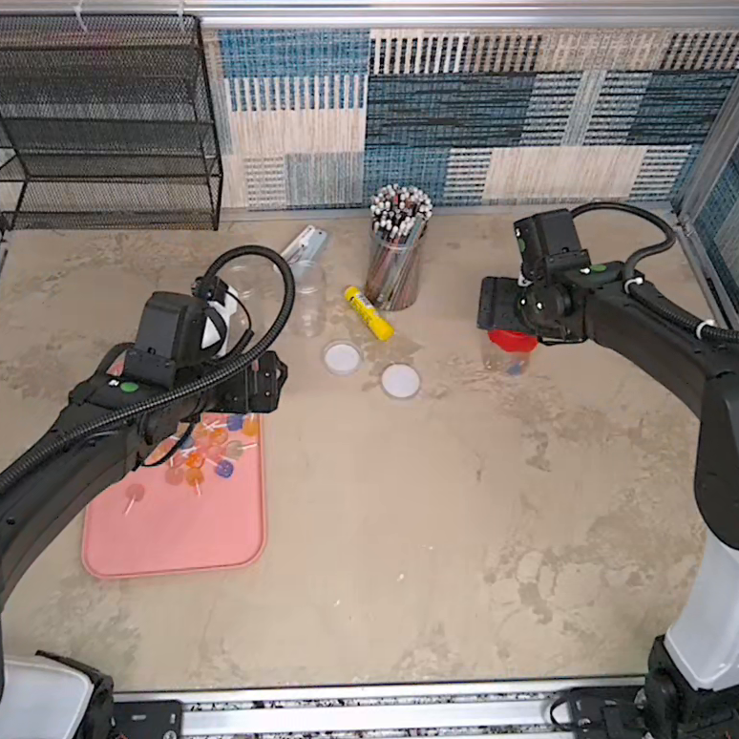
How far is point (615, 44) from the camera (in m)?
1.044
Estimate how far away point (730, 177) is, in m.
1.157
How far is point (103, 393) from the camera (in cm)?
62.2
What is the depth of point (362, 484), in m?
0.930
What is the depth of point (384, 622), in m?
0.828
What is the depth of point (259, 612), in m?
0.838
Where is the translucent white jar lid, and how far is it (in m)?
(343, 359), 1.046 m
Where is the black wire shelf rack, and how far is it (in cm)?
(71, 121), 112.6 cm
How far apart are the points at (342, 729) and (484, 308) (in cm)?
50.0
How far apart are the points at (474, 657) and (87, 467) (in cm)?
51.1
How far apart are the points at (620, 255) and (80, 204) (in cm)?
88.3
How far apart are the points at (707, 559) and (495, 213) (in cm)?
75.2
